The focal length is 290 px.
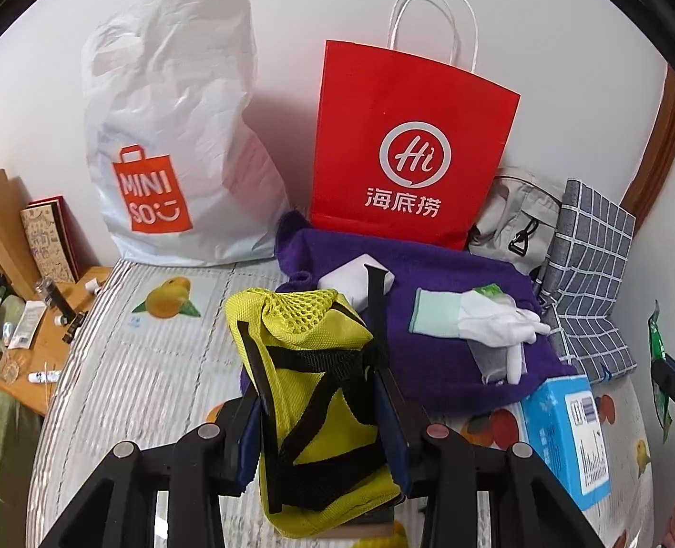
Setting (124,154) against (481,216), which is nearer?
(124,154)

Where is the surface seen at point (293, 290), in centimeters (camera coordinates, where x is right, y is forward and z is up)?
(-4.4, 29.7, -1.6)

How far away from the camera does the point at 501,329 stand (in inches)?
11.18

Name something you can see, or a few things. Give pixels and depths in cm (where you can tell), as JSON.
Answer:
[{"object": "yellow mesh pouch", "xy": [313, 390]}, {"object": "purple towel", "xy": [421, 362], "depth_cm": 29.7}, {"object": "bed", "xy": [135, 379], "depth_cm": 23.1}]

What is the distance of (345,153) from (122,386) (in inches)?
13.74

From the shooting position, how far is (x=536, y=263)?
390 millimetres

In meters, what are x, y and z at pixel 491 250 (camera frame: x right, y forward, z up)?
(0.242, 0.418, 0.042)

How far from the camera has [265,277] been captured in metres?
0.35

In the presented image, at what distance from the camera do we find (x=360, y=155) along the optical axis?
1.039 feet

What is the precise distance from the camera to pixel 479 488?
5.9 centimetres

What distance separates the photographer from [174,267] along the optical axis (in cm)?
34.1

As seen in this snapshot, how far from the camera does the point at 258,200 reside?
1.018 ft

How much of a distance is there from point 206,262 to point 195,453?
1.003ft

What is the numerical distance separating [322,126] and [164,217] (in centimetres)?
19.4

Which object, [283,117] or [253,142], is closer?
[253,142]

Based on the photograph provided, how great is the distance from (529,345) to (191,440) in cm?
38.9

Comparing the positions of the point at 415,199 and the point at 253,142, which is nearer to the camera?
the point at 253,142

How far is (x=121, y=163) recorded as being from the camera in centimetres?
21.6
